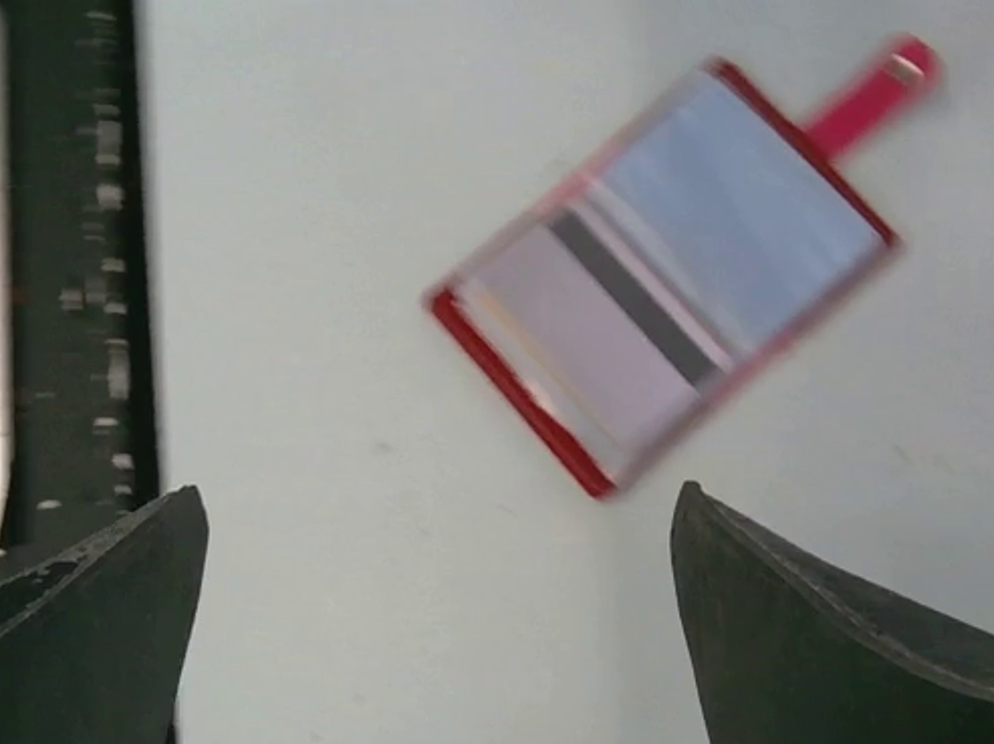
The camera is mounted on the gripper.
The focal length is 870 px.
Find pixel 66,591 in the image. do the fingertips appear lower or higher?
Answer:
higher
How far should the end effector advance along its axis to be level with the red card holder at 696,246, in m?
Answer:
0.187 metres
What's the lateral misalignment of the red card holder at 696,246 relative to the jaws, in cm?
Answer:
right by 10.2 centimetres
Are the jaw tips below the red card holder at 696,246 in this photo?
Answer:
yes
